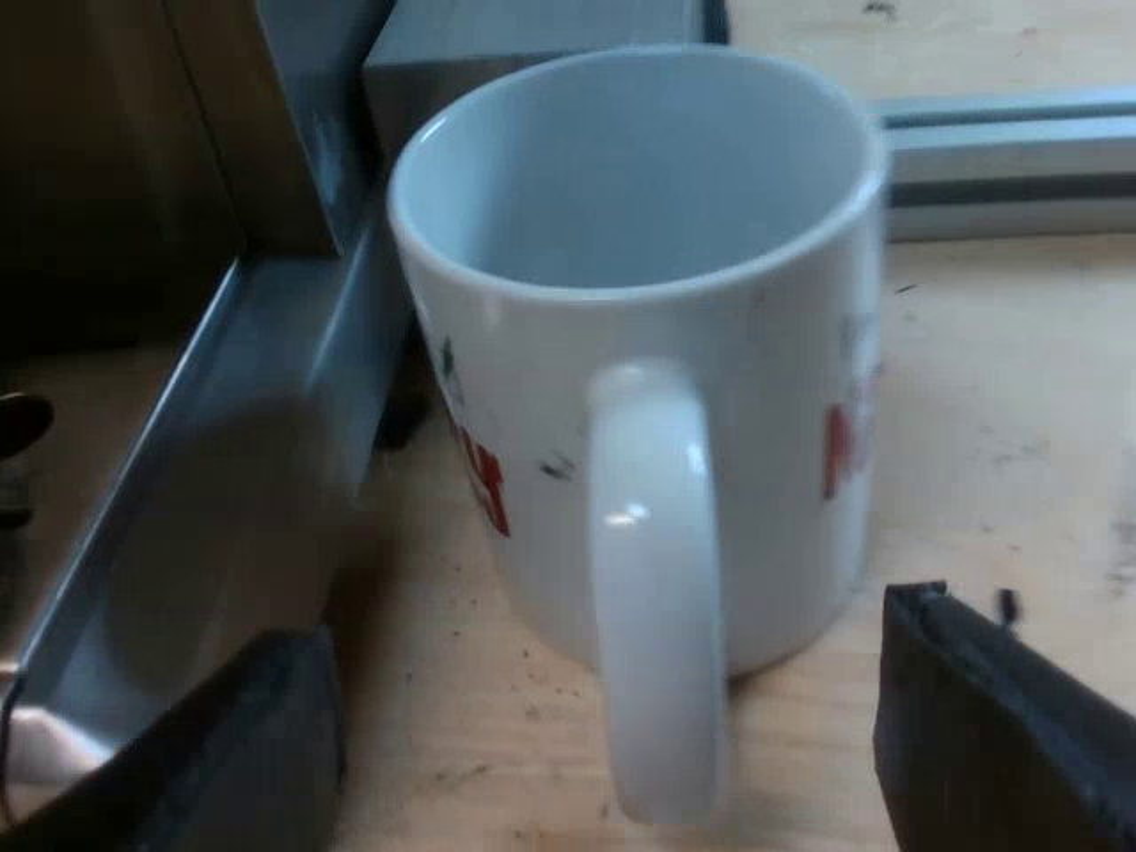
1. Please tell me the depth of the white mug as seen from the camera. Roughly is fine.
22 centimeters
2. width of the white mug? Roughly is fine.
8 centimeters
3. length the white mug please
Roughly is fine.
12 centimeters
